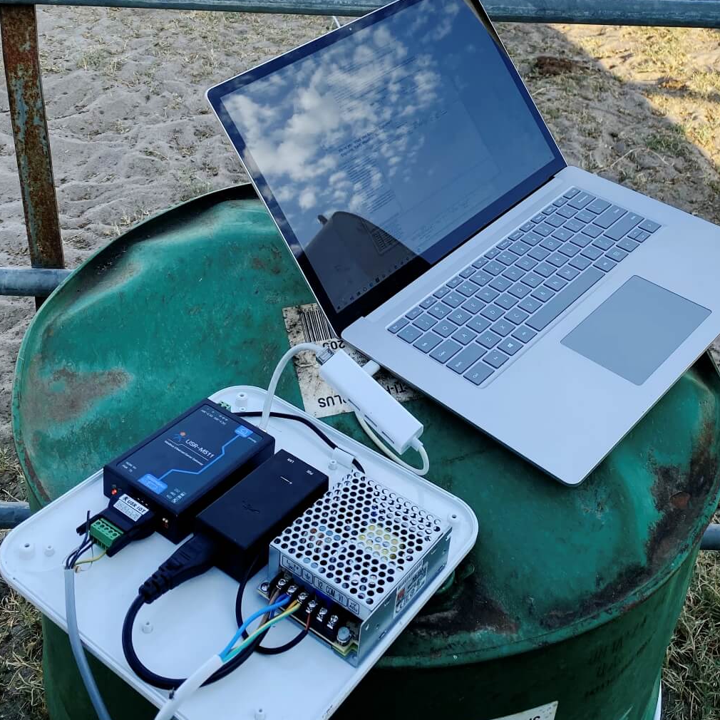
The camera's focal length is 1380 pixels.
Q: Which of the black usr-mb11 device at <177, 475> and the silver laptop at <478, 232> is at the greater distance from the camera?
A: silver laptop
Q: Give me the depth of the perforated metal cover at <360, 542>. (in meters)
A: 0.895
Q: Where along the depth axis is the laptop keyboard at <522, 284>, counting from the camera? (in meters)
A: 1.194
Q: Which of the spot at <611, 210> and the spot at <535, 346> is at the front, depth-wise?
A: spot at <535, 346>
